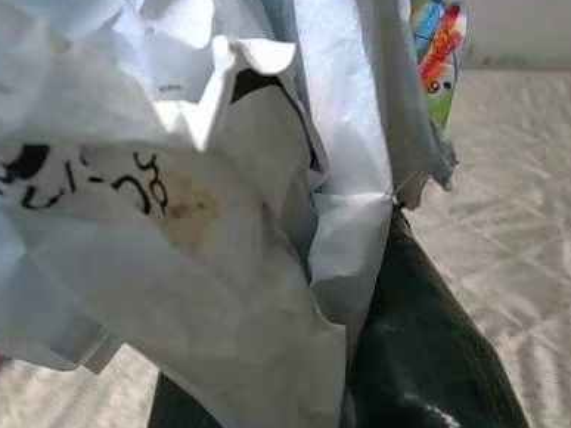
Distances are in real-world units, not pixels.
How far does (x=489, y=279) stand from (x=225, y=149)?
660mm

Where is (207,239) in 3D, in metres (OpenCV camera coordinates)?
(-0.009, 0.003, 0.068)

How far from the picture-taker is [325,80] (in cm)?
6.9

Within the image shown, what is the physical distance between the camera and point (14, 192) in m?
0.060

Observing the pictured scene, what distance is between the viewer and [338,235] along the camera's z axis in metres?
0.066

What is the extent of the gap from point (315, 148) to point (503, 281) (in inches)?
26.02

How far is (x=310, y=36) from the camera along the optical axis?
0.233ft

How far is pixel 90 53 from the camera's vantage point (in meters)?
0.059

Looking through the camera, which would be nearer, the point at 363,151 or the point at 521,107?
the point at 363,151

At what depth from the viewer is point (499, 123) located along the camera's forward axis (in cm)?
101.1

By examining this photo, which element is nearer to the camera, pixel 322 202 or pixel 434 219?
pixel 322 202

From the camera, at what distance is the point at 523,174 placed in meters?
0.866

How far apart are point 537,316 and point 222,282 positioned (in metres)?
0.628

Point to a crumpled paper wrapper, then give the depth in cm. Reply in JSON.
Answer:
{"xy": [161, 136], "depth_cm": 6.3}

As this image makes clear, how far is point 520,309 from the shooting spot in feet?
2.096

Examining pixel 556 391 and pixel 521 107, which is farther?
pixel 521 107

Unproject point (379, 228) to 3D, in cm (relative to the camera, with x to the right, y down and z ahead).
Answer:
(1.0, 0.2, 6.6)
